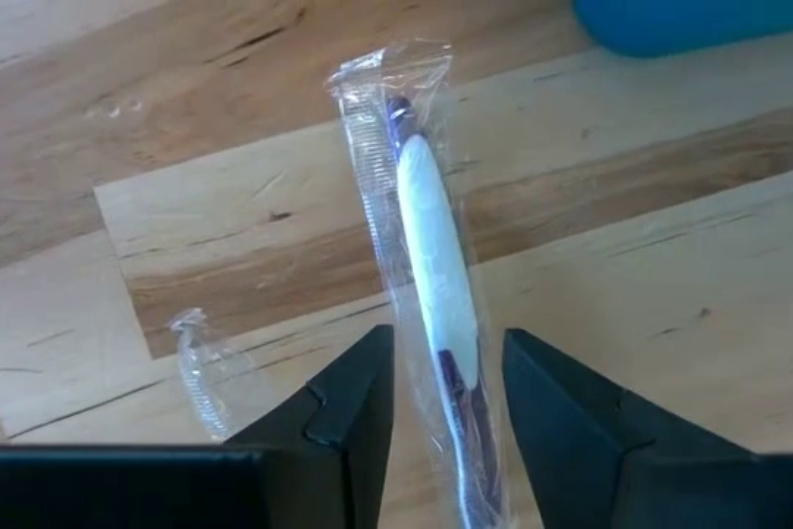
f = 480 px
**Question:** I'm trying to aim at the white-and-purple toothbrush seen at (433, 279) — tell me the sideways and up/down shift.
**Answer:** About 0.003 m left and 0.017 m up.

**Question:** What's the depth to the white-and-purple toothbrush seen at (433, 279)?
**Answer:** 0.106 m from the camera.

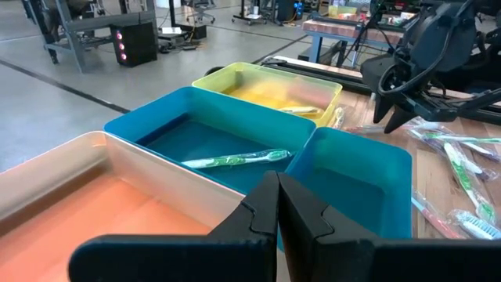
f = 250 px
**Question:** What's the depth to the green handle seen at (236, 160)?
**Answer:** 0.388 m from the camera.

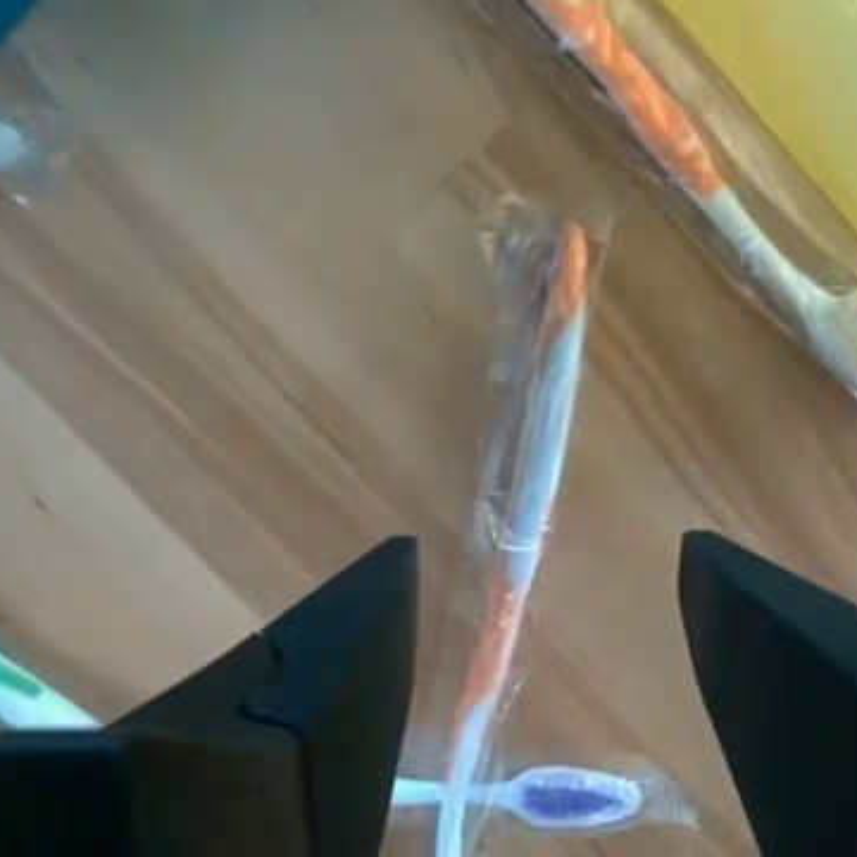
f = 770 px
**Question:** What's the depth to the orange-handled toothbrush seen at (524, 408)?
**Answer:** 0.174 m from the camera.

